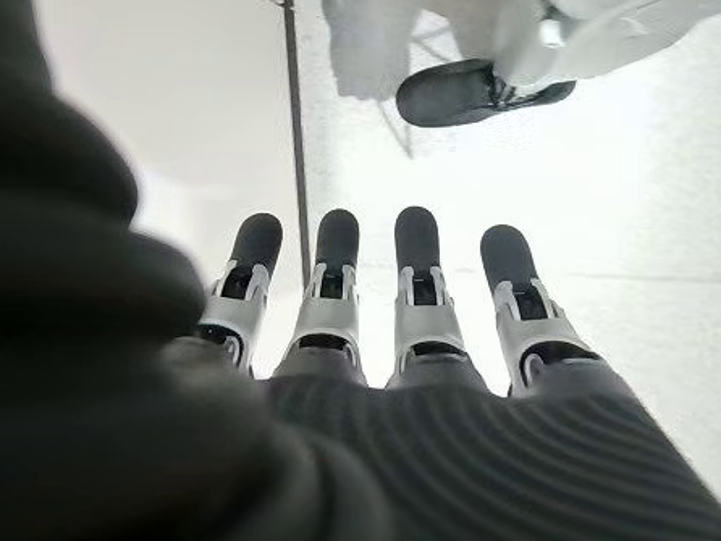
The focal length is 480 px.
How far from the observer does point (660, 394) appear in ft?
1.781

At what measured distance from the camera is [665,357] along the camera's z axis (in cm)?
53.0

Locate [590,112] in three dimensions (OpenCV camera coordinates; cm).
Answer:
(22.7, -15.7, 47.6)

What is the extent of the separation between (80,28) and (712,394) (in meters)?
0.639

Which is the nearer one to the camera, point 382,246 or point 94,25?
point 94,25

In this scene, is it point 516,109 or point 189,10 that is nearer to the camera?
point 189,10

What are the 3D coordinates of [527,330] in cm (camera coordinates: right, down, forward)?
(3.4, 1.2, 10.0)

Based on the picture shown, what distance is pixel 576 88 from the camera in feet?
1.552

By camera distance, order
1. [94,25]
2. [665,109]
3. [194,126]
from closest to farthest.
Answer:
[94,25] < [194,126] < [665,109]

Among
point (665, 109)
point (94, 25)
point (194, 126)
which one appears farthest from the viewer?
point (665, 109)

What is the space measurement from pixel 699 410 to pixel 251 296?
1.946 ft

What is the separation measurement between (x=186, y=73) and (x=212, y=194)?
3.16 inches

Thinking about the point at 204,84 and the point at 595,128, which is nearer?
the point at 204,84

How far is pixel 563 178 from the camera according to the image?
49.8cm

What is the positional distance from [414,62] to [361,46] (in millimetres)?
59

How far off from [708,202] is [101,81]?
0.530 meters

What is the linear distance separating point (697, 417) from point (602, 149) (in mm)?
305

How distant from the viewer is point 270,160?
0.412 m

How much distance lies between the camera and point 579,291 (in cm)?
52.8

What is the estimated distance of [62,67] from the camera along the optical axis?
203 millimetres

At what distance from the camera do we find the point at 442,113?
47.3 centimetres

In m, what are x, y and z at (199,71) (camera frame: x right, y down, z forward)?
(-0.106, -0.131, 0.303)

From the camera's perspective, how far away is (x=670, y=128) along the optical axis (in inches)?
18.38
